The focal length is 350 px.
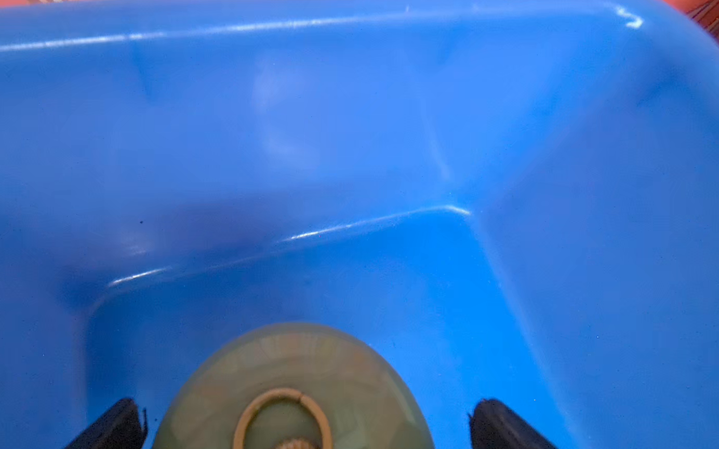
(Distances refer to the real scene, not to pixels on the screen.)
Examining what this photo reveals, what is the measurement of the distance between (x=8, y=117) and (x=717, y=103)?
239 millimetres

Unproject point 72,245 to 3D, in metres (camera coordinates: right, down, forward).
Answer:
(-0.128, 0.009, 0.138)

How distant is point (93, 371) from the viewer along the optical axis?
0.152 meters

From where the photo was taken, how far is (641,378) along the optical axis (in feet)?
0.605

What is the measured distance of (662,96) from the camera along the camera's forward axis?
16.1cm

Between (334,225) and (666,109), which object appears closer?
(666,109)

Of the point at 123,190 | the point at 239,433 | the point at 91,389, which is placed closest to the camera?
the point at 239,433

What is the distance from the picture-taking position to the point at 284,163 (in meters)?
0.153

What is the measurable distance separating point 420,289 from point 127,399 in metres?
0.165

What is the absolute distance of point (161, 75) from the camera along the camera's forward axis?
9.7 centimetres

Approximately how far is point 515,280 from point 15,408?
252 mm

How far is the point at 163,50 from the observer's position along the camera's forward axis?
0.092m

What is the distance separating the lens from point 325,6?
0.110m

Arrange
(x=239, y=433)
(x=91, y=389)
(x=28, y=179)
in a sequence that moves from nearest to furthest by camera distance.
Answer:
(x=239, y=433) → (x=28, y=179) → (x=91, y=389)

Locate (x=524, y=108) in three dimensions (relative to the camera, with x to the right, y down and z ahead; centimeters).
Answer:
(7.9, -5.4, 18.8)

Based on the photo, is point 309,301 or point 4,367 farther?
point 309,301

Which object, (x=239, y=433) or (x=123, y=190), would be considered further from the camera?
(x=123, y=190)

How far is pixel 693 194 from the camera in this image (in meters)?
0.159

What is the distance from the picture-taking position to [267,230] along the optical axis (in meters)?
0.189

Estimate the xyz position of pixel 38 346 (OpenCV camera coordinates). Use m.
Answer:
(-0.136, 0.049, 0.129)

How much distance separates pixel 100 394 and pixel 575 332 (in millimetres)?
244

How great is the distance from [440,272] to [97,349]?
19.3cm

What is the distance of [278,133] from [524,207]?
15.2 cm
